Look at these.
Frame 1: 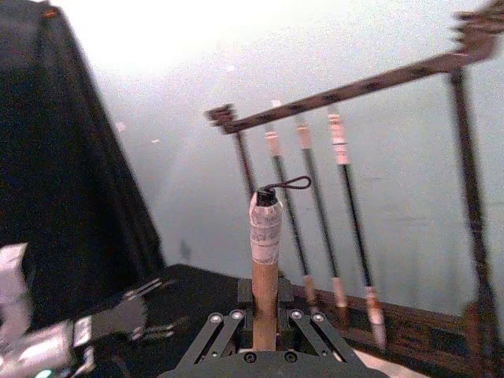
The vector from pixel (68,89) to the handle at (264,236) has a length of 1045 mm.
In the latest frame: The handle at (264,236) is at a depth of 122 mm.
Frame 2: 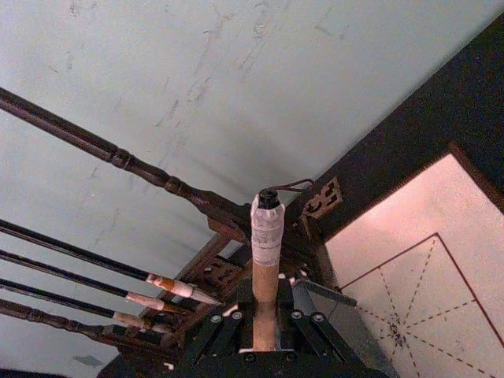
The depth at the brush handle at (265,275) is 148 mm.
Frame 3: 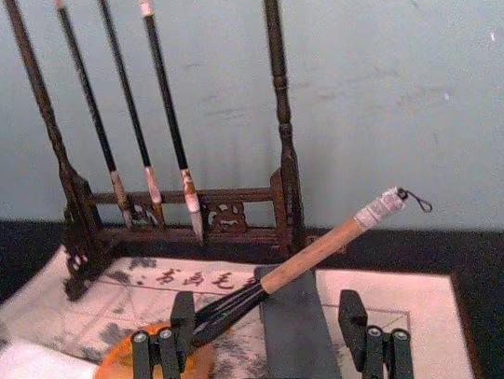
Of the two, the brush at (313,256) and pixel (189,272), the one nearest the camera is the brush at (313,256).
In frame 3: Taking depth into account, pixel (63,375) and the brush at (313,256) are 242 mm apart.
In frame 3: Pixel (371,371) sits 124 mm from the camera.
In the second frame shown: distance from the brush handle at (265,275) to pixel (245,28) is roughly 213 mm
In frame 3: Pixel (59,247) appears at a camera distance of 544 mm.
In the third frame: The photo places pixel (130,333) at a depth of 355 mm.
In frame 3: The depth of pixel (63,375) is 313 mm.
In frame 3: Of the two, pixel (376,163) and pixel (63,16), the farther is pixel (376,163).
